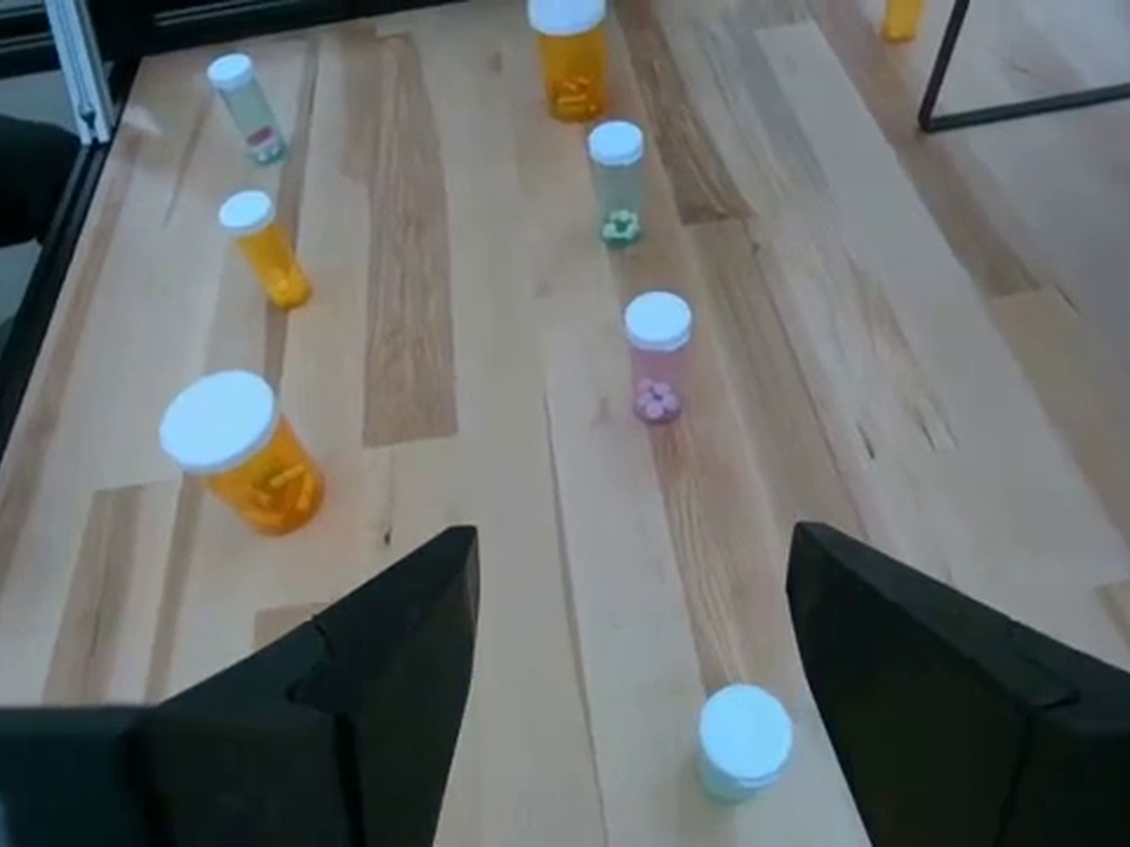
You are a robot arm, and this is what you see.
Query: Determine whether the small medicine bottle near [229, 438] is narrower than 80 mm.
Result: yep
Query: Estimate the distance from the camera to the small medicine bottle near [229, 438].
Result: 291 mm
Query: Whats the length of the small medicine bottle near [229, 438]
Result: 75 mm
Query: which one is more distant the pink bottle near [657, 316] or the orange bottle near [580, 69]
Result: the orange bottle
